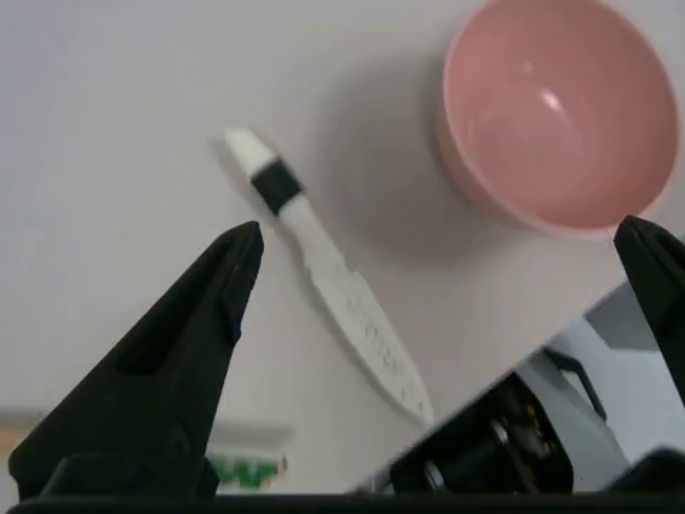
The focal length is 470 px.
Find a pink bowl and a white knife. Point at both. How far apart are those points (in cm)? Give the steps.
Pink bowl: at (557, 110), depth ~ 33.0 cm
White knife: at (334, 279), depth ~ 28.6 cm
Offset in the image plane ~ 19.0 cm
Depth offset = 33.0 - 28.6 = 4.4 cm
Total distance = sqrt(offset in the image plane**2 + depth offset**2) = sqrt(19.0**2 + 4.4**2) = 19.5 cm
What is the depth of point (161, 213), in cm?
27.7
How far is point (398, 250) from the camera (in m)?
0.307
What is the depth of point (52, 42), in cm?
27.6
